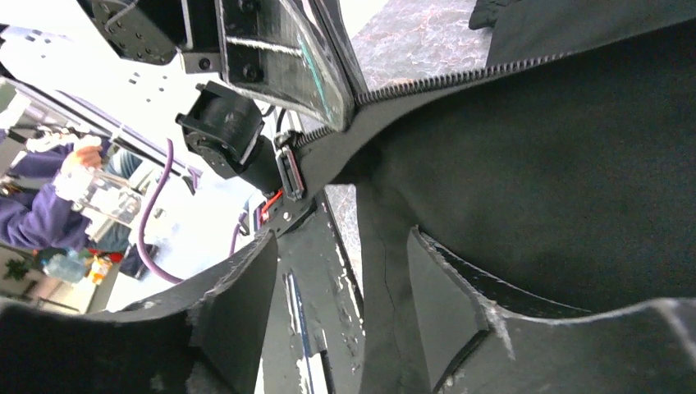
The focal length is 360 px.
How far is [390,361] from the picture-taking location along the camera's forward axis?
0.764 feet

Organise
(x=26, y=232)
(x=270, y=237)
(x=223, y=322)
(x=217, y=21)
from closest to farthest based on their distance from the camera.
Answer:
(x=223, y=322) → (x=270, y=237) → (x=217, y=21) → (x=26, y=232)

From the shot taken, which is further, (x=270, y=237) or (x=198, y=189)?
(x=198, y=189)

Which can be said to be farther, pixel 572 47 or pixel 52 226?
pixel 52 226

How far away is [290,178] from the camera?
0.164 metres

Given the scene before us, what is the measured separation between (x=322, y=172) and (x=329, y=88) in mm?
36

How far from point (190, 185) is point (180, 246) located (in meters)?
0.174

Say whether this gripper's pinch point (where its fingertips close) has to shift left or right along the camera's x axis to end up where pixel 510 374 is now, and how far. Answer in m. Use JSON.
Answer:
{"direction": "right", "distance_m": 0.029}

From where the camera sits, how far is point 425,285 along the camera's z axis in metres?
0.114

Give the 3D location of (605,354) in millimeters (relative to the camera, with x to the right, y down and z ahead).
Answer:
(30, 18, 41)

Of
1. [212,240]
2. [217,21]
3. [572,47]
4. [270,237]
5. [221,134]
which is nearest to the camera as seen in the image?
[270,237]

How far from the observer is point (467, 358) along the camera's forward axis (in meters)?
0.076

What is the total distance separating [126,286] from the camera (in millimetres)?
729

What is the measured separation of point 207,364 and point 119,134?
752 millimetres

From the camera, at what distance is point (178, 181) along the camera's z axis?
88.4 centimetres

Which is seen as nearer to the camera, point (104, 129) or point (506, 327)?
point (506, 327)

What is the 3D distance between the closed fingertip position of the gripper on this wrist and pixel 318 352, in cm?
18.5

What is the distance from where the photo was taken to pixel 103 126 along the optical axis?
66.9 centimetres

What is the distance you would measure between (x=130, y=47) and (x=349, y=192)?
0.234m

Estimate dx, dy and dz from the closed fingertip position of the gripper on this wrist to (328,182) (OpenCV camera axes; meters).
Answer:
(-0.006, -0.023, 0.004)

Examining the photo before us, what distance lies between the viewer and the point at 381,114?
0.410 feet

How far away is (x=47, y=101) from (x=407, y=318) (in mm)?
732

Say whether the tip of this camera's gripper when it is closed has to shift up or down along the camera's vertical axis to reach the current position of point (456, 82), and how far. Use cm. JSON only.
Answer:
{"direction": "up", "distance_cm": 5.2}

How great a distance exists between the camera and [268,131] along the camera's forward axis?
0.622 metres

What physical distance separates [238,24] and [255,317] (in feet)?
0.431

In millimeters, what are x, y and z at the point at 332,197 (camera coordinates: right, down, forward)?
(-15, -1, 404)

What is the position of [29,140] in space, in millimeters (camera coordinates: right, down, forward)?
(-621, -113, 688)
